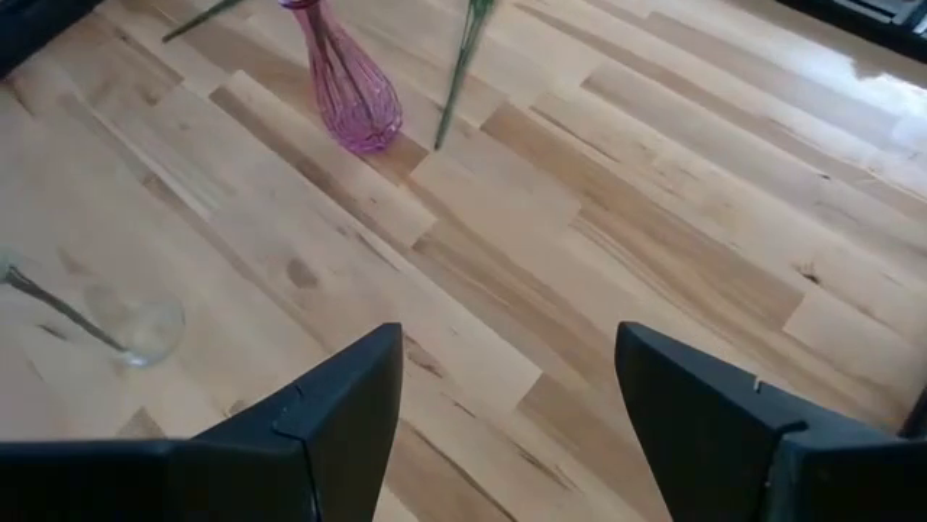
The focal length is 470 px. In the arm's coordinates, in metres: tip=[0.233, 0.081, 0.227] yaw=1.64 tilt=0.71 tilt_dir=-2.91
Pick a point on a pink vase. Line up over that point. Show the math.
Pink vase: pixel (348, 94)
Where the gripper would land: (531, 402)
Error right in the image ≈ -0.135 m
Error up in the image ≈ 0.232 m
Image right, in the arm's axes = (cos(yaw), sin(yaw)) = (cos(1.64), sin(1.64)) = (-0.069, 0.998)
Image up, in the arm's axes = (-sin(yaw), cos(yaw)) = (-0.998, -0.069)
Move = error right × image right + error up × image up = -0.135 × (-0.069, 0.998) + 0.232 × (-0.998, -0.069) = (-0.222, -0.151) m
Goal = tip + move = (0.233, 0.081) + (-0.222, -0.151) = (0.011, -0.070) m
Length of the move = √((-0.222)² + (-0.151)²) = 0.268 m
Lined up to begin with (within 0.02 m)? 0.268 ≥ 0.02, so no
